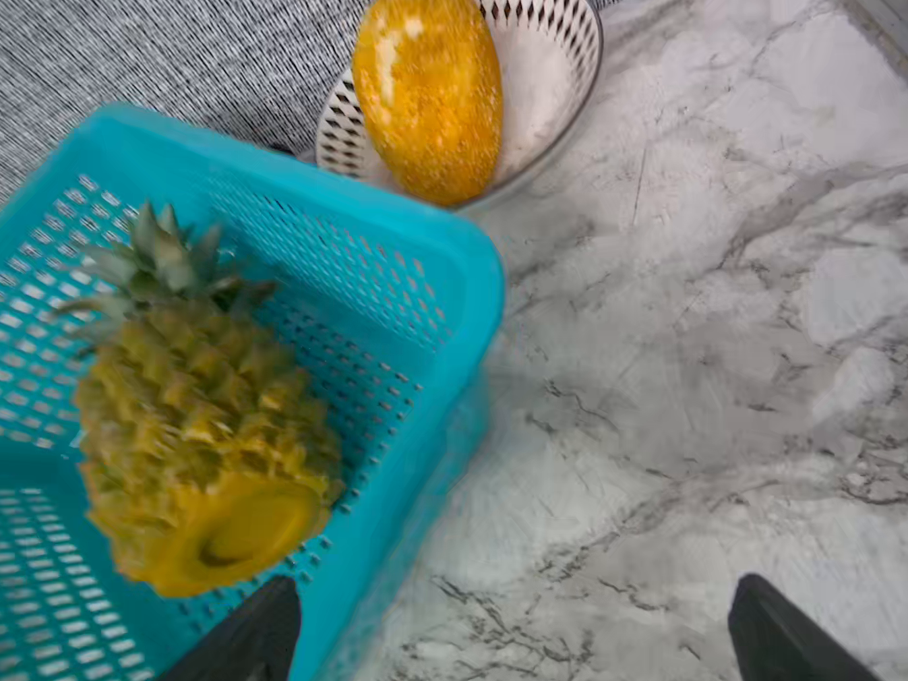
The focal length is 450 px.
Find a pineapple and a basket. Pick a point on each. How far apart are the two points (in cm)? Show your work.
Pineapple: at (211, 446), depth: about 17.2 cm
Basket: at (27, 639), depth: about 20.3 cm
Offset in the image plane: about 13.5 cm
Depth offset = 20.3 - 17.2 = 3.1 cm
Distance = sqrt(offset in the image plane^2 + depth offset^2) = sqrt(13.5^2 + 3.1^2) = 13.9 cm
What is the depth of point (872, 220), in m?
0.219
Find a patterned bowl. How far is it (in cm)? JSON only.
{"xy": [543, 21], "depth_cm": 31.3}
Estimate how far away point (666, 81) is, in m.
0.291
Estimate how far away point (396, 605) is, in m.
0.218
